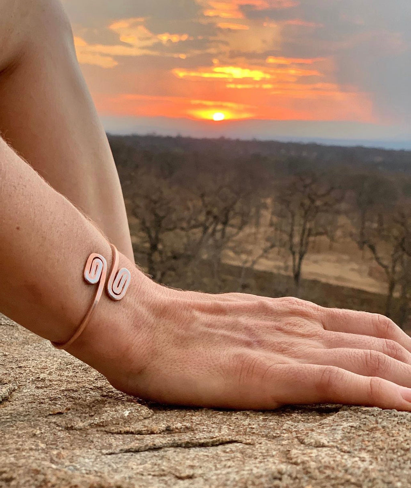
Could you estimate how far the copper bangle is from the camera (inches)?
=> 17.3 inches
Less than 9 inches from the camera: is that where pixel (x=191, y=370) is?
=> no
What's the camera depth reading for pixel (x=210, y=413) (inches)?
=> 17.6 inches
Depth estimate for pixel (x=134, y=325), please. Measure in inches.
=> 17.9 inches
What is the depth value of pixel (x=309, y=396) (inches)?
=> 17.5 inches
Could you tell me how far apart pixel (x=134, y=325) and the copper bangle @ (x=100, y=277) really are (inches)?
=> 1.4 inches
